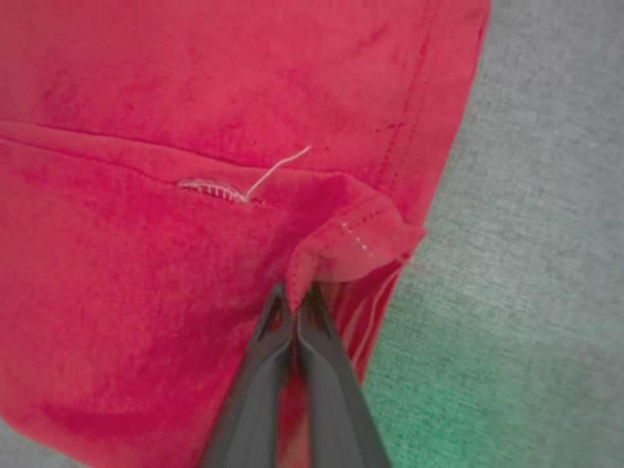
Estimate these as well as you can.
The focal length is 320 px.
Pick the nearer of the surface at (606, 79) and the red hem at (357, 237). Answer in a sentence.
Between the surface at (606, 79) and the red hem at (357, 237), the one that comes first in depth is the red hem at (357, 237).

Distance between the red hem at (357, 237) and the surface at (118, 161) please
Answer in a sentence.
The red hem at (357, 237) and the surface at (118, 161) sit about 3.4 inches from each other.

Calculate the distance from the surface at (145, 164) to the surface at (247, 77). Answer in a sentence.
The direct distance between the surface at (145, 164) and the surface at (247, 77) works out to 1.9 inches.

